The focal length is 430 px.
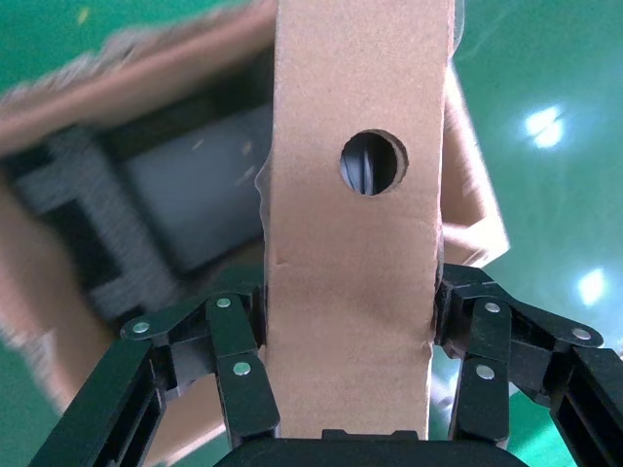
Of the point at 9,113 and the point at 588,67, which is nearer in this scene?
the point at 9,113

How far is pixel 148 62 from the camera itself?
33.9cm

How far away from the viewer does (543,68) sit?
0.632m

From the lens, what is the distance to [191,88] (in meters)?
0.505

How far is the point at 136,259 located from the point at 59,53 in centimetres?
24.3

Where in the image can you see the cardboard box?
[352,224]

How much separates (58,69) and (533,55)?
0.636 metres

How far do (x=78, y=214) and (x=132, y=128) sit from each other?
0.142 m

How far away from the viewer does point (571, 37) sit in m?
0.636

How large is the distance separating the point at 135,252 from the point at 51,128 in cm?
14.4

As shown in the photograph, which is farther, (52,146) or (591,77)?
(591,77)

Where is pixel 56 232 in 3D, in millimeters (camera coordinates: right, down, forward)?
(-265, -1, 448)

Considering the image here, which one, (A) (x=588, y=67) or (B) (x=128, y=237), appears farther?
(A) (x=588, y=67)

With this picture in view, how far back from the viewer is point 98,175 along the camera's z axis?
44.3 centimetres

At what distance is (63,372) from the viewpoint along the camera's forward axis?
1.118 feet

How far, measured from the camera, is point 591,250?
72.4 centimetres

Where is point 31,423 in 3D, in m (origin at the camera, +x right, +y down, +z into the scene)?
(-0.355, 0.242, 0.542)

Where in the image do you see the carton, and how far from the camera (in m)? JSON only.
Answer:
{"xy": [102, 78], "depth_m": 0.331}

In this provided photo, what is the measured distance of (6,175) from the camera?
0.423 meters
